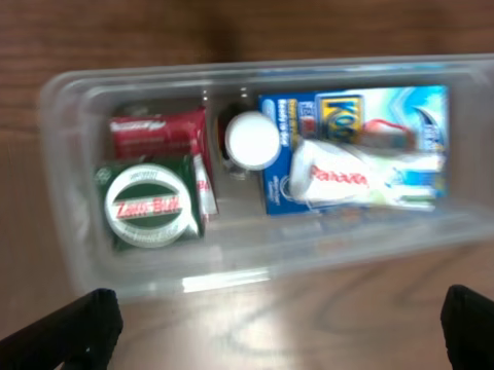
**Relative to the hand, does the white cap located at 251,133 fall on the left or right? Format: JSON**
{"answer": "left"}

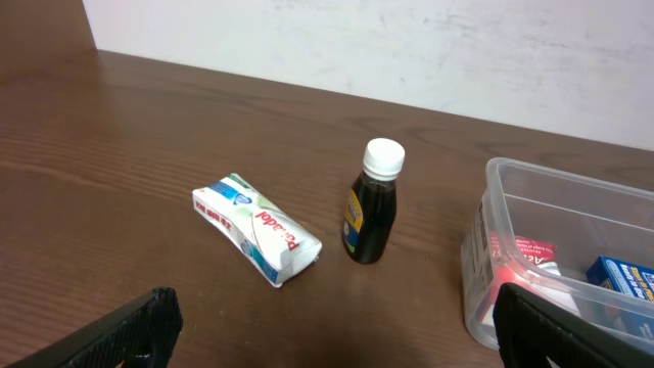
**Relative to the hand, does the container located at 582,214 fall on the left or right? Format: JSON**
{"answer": "right"}

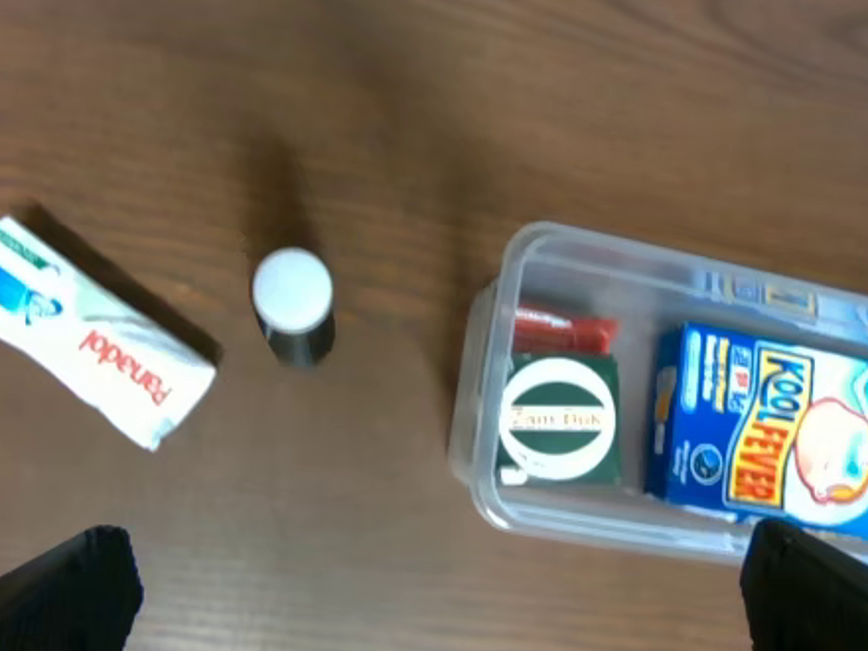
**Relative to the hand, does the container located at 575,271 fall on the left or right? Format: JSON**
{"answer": "right"}

